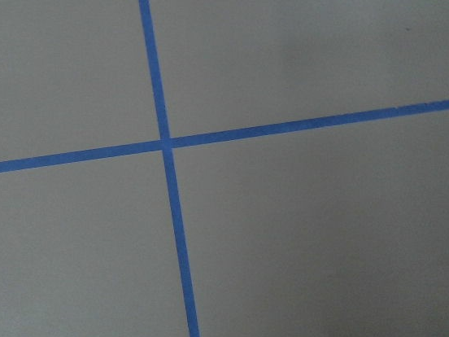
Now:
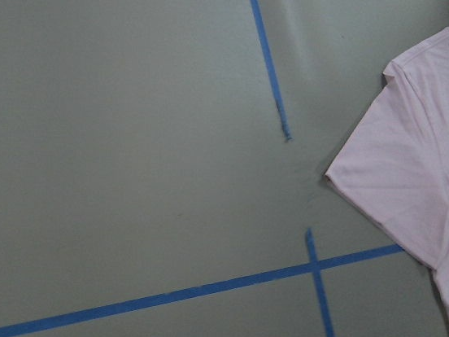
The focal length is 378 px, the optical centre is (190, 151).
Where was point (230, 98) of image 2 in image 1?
out of view
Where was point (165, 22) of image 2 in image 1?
out of view
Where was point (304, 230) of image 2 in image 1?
out of view
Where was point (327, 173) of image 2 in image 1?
out of view
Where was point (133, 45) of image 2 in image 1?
out of view
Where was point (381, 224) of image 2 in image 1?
out of view
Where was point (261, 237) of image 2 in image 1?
out of view
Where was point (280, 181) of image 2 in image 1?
out of view
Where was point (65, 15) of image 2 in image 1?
out of view
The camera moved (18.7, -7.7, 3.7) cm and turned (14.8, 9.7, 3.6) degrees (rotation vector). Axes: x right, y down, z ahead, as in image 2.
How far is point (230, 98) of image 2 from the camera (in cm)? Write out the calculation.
Same point in image 1: out of view, so can't triangulate
Depth ≈ 46.6 cm
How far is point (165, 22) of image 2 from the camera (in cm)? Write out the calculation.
Same point in image 1: out of view, so can't triangulate
Depth ≈ 47.6 cm
